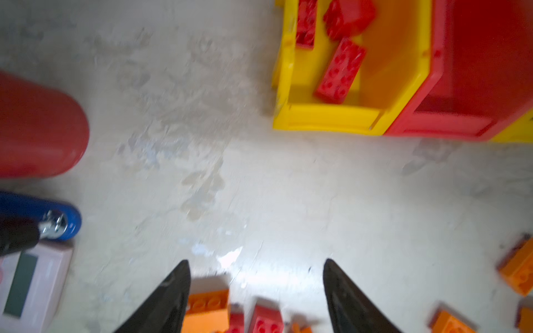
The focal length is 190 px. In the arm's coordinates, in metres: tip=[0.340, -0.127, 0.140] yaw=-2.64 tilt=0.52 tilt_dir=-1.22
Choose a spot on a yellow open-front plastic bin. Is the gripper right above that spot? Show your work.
Yellow open-front plastic bin: at (326, 120)
Spot straight below the gripper: (248, 212)
Error right in the picture ≈ 0.077 m
Error up in the picture ≈ 0.092 m
Picture right, in the arm's axes = (cos(yaw), sin(yaw)) = (cos(-2.64), sin(-2.64)) = (-0.877, -0.481)
Picture up, in the arm's axes = (-sin(yaw), cos(yaw)) = (0.481, -0.877)
Move = error right × picture right + error up × picture up = 0.077 × (-0.877, -0.481) + 0.092 × (0.481, -0.877) = (-0.023, -0.118) m
Goal = tip + move = (0.340, -0.127) + (-0.023, -0.118) = (0.317, -0.245) m
Distance to move = √((-0.023)² + (-0.118)²) = 0.120 m
Lined up (within 0.02 m)? 0.120 ≥ 0.02, so no
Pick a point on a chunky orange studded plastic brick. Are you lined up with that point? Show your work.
Chunky orange studded plastic brick: at (206, 306)
Spot straight below the gripper: (248, 212)
Error right in the picture ≈ -0.045 m
Error up in the picture ≈ -0.090 m
Picture right, in the arm's axes = (cos(yaw), sin(yaw)) = (cos(-2.64), sin(-2.64)) = (-0.877, -0.481)
Picture up, in the arm's axes = (-sin(yaw), cos(yaw)) = (0.481, -0.877)
Move = error right × picture right + error up × picture up = -0.045 × (-0.877, -0.481) + (-0.090) × (0.481, -0.877) = (-0.004, 0.101) m
Goal = tip + move = (0.340, -0.127) + (-0.004, 0.101) = (0.336, -0.026) m
Distance to move = √((-0.004)² + 0.101²) = 0.101 m
Lined up (within 0.02 m)? 0.101 ≥ 0.02, so no
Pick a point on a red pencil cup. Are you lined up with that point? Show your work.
Red pencil cup: at (37, 127)
Spot straight below the gripper: (248, 212)
Error right in the picture ≈ -0.179 m
Error up in the picture ≈ 0.080 m
Picture right, in the arm's axes = (cos(yaw), sin(yaw)) = (cos(-2.64), sin(-2.64)) = (-0.877, -0.481)
Picture up, in the arm's axes = (-sin(yaw), cos(yaw)) = (0.481, -0.877)
Move = error right × picture right + error up × picture up = -0.179 × (-0.877, -0.481) + 0.080 × (0.481, -0.877) = (0.195, 0.016) m
Goal = tip + move = (0.340, -0.127) + (0.195, 0.016) = (0.535, -0.111) m
Distance to move = √(0.195² + 0.016²) = 0.196 m
Lined up (within 0.02 m)? 0.196 ≥ 0.02, so no
